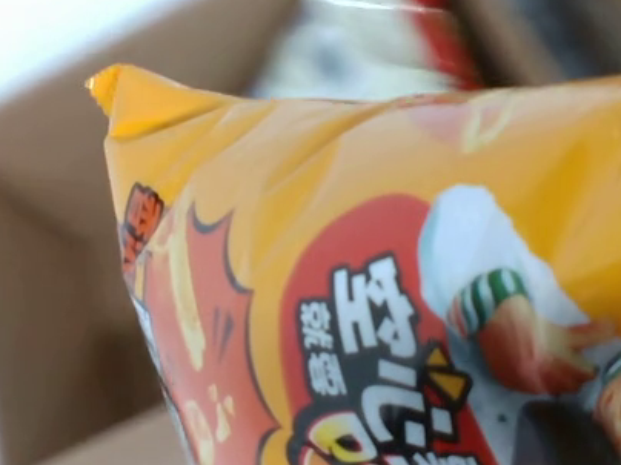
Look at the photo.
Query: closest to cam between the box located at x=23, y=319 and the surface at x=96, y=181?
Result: Going with the box located at x=23, y=319.
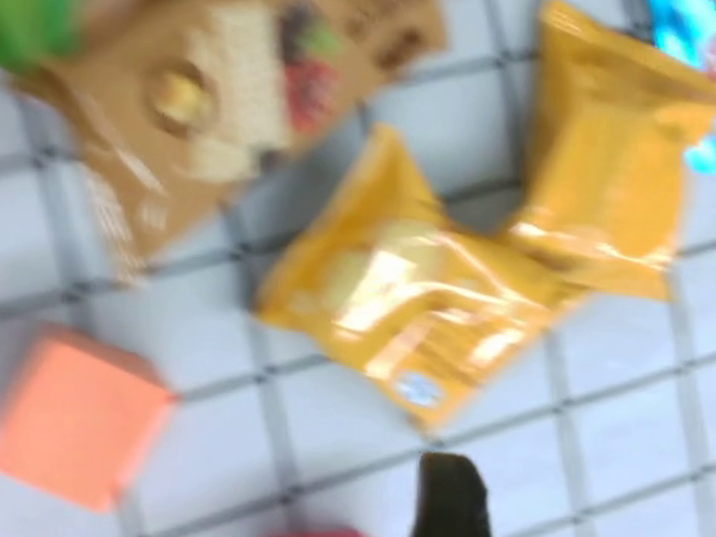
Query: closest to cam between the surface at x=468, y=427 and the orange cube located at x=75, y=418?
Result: Going with the orange cube located at x=75, y=418.
